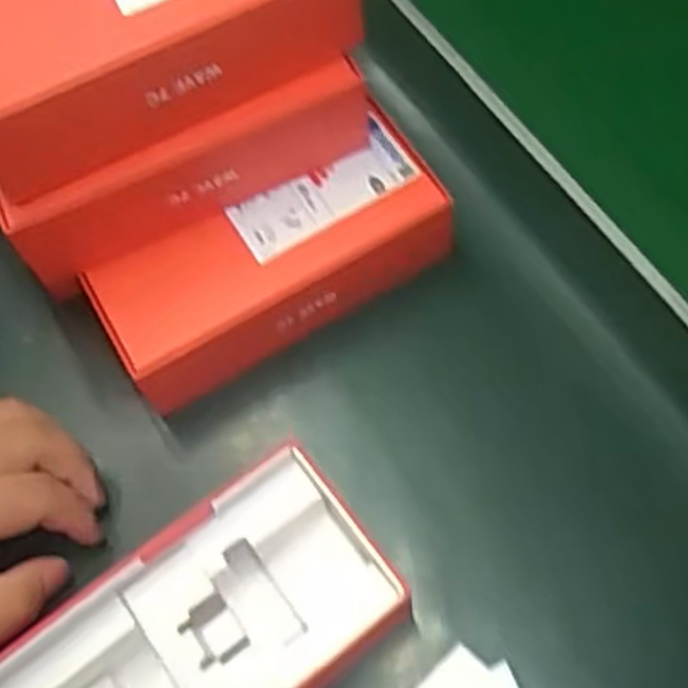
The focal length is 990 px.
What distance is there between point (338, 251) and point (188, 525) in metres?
0.146

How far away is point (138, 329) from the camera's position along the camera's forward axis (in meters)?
0.478

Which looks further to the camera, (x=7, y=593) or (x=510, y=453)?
(x=510, y=453)

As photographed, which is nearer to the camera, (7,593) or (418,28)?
(7,593)

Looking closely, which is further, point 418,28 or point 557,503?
point 418,28

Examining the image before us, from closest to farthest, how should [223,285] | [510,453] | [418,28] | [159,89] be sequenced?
[159,89] < [223,285] < [510,453] < [418,28]

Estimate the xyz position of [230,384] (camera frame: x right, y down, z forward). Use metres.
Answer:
(-0.060, 0.021, 0.524)

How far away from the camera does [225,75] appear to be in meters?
0.431

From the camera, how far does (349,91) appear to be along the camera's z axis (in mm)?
466

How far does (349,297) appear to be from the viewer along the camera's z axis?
0.526 meters

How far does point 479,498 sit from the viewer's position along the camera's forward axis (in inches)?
21.03

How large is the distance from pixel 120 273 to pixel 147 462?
0.342 feet

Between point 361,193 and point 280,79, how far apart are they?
0.082 metres

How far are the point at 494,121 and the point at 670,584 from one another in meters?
0.274

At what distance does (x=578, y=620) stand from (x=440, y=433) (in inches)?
4.65

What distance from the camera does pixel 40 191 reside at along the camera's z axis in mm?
437

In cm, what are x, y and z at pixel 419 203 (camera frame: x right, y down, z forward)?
(3.8, -7.1, 49.2)

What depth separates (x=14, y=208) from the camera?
1.442 feet

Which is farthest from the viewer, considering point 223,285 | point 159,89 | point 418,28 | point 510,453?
point 418,28

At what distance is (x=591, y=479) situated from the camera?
526mm

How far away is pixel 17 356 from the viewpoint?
1.788 feet

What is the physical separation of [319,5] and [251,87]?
0.048m

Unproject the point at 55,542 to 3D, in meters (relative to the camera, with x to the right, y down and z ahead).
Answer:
(-0.134, 0.091, 0.468)
